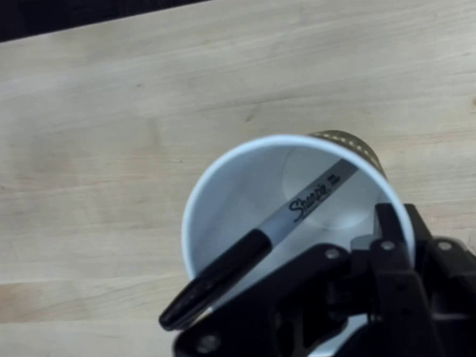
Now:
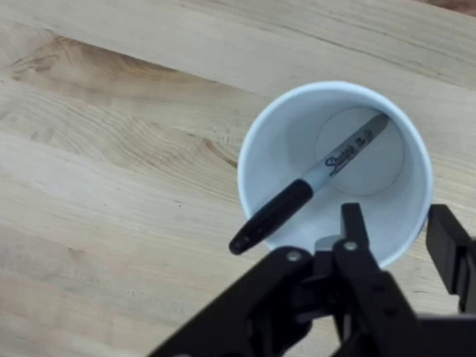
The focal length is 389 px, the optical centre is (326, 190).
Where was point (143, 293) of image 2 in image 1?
out of view
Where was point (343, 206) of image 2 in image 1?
moved
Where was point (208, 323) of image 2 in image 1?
on the gripper
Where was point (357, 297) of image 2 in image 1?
on the gripper
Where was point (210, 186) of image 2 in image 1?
out of view
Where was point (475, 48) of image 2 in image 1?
out of view
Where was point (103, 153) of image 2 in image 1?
out of view
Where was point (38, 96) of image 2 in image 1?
out of view
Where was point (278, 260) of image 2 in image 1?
on the gripper
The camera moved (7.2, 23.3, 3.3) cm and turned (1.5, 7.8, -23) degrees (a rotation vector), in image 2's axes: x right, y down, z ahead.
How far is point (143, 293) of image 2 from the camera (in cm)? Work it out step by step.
Match in image 1: out of view, so can't triangulate
Estimated depth ≈ 33.7 cm
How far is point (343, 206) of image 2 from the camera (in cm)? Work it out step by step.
Match in image 1: it moved, so can't triangulate
Estimated depth ≈ 16.3 cm
